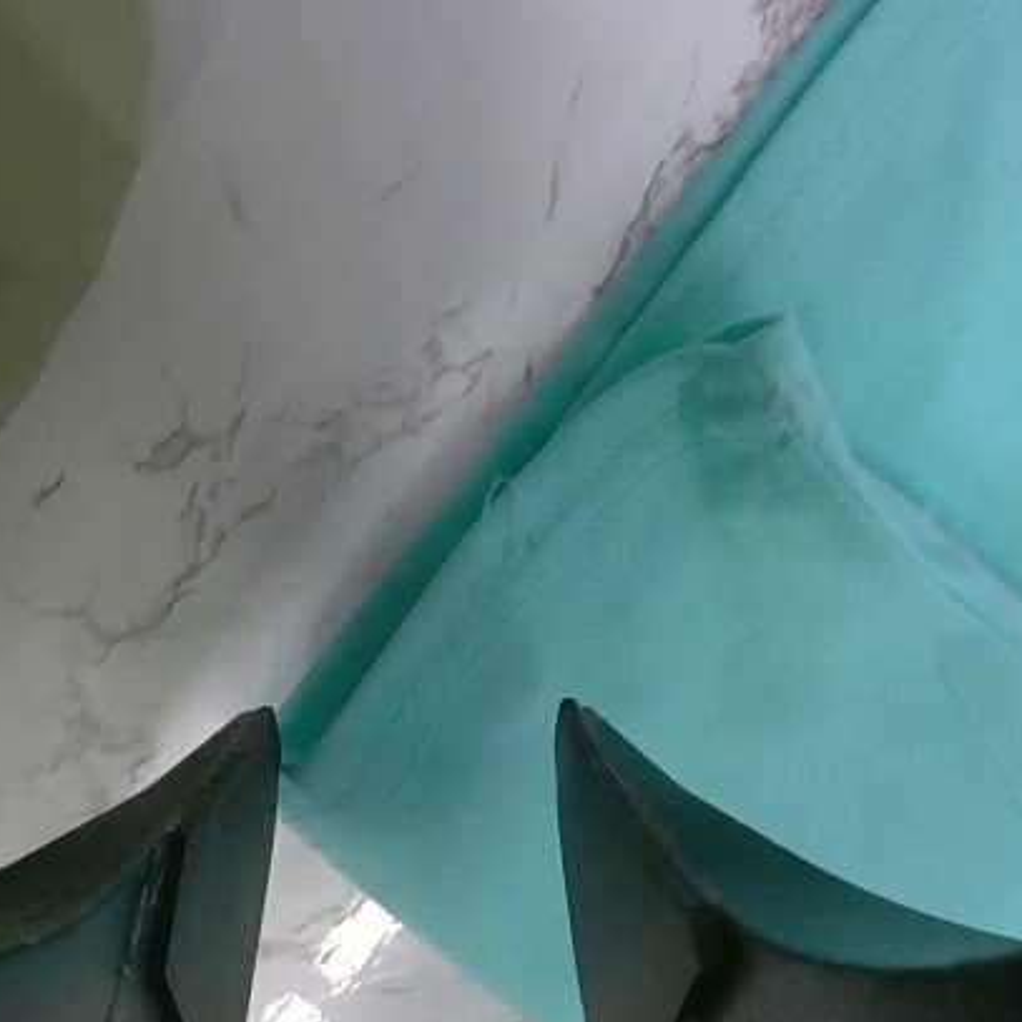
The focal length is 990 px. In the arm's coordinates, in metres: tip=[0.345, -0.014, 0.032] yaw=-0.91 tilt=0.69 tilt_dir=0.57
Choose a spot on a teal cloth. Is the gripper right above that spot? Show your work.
Teal cloth: at (872, 578)
Spot straight below the gripper: (396, 690)
Error right in the picture ≈ 0.084 m
Error up in the picture ≈ 0.018 m
Picture right, in the arm's axes = (cos(yaw), sin(yaw)) = (cos(-0.91), sin(-0.91)) = (0.614, -0.790)
Picture up, in the arm's axes = (-sin(yaw), cos(yaw)) = (0.790, 0.614)
Move = error right · picture right + error up · picture up = 0.084 · (0.614, -0.790) + 0.018 · (0.790, 0.614) = (0.066, -0.055) m
Goal = tip + move = (0.345, -0.014) + (0.066, -0.055) = (0.411, -0.069) m
Distance to move = √(0.066² + (-0.055)²) = 0.086 m
Lined up (within 0.02 m)? 0.086 ≥ 0.02, so no
